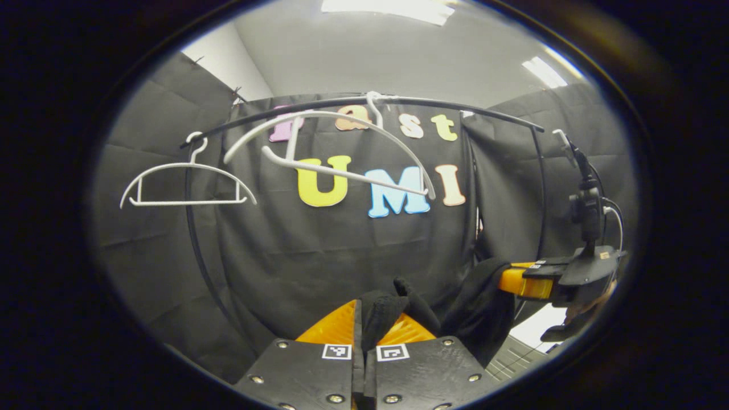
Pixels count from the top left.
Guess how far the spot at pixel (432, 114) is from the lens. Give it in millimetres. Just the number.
1213

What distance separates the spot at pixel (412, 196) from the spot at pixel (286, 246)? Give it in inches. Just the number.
31.7

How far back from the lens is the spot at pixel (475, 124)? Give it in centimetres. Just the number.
110.0

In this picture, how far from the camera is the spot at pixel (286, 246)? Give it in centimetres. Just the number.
93.1

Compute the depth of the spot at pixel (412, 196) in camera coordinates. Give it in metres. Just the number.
1.078

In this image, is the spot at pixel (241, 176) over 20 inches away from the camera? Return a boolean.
True

